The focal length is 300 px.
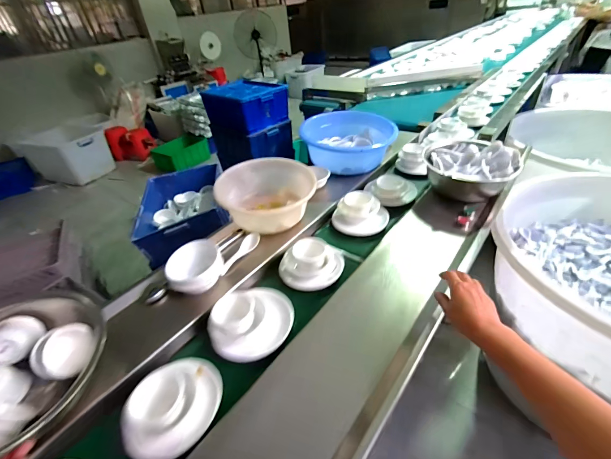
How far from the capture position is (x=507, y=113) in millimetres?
1321

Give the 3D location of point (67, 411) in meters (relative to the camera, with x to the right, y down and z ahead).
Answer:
(-0.369, 0.283, 0.470)

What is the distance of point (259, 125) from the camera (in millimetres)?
2010

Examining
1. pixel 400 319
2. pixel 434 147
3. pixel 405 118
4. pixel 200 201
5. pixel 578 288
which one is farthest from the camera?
pixel 405 118

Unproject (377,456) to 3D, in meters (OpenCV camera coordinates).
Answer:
(0.259, 0.815, 1.084)

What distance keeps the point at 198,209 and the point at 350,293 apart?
4.407 ft

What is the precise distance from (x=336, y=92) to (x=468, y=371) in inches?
68.96

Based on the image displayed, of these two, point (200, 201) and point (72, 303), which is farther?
point (200, 201)

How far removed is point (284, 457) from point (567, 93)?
2.823 m

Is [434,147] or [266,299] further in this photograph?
[434,147]

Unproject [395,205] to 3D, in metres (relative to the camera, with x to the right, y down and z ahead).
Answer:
(0.257, -0.070, 0.866)

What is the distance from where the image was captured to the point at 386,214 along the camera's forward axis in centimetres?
84.2

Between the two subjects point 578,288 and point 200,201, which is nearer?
point 578,288

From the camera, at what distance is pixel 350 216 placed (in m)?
0.844

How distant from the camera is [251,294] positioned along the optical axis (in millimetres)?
619

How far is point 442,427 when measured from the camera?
46.04 inches

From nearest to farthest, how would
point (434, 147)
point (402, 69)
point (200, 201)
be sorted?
point (434, 147) → point (200, 201) → point (402, 69)

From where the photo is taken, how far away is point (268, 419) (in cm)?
50.1

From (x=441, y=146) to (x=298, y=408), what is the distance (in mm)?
787

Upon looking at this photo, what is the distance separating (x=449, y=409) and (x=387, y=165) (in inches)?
39.00

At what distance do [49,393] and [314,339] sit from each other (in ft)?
1.518

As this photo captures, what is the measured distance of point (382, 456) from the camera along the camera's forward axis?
1094 millimetres

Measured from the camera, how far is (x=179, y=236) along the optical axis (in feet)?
4.716
